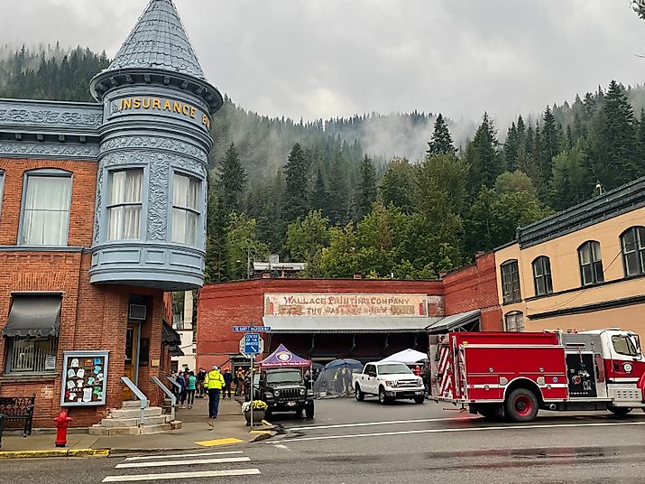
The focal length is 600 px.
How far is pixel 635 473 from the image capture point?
349 inches

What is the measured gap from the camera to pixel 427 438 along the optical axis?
14050 millimetres

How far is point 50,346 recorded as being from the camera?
16.8m

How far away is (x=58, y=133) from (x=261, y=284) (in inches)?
1017

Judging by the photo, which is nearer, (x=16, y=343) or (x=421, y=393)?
(x=16, y=343)

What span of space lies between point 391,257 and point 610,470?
175ft

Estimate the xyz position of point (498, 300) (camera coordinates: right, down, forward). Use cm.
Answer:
(1069, 353, 3667)

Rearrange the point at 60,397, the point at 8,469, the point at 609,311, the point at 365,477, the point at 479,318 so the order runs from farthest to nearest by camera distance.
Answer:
1. the point at 479,318
2. the point at 609,311
3. the point at 60,397
4. the point at 8,469
5. the point at 365,477

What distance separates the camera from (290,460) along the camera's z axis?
434 inches

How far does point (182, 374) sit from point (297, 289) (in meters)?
12.5

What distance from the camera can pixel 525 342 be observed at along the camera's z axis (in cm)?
1757

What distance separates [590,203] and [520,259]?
645 centimetres

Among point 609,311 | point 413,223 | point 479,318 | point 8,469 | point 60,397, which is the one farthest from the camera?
point 413,223

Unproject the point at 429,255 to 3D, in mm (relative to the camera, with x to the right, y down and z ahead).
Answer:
(11255, 1359, 63150)

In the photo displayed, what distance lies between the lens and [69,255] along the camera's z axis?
17055 millimetres

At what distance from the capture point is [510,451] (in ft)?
38.0

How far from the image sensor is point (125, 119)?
17257 millimetres

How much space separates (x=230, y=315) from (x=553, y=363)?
28907 mm

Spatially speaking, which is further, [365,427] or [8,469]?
[365,427]

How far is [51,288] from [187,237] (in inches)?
154

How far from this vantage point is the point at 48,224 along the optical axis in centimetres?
1744

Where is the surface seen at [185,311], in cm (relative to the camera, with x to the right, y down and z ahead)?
(-1642, 825, 7249)
